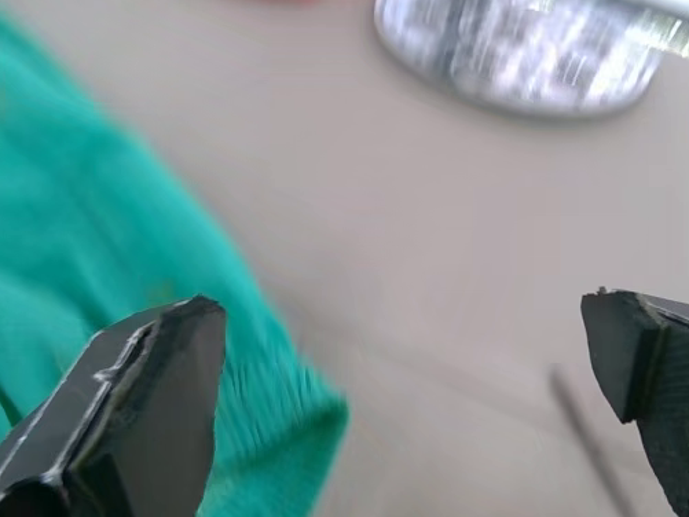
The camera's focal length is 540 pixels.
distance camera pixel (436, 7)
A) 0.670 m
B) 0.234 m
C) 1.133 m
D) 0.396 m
D

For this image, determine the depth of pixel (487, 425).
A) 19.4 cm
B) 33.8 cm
A

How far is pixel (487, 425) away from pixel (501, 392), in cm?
1.6 cm

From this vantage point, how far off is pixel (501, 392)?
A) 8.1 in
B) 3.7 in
A

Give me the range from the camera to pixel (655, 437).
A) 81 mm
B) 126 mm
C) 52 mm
A

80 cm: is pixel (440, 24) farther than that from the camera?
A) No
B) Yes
A

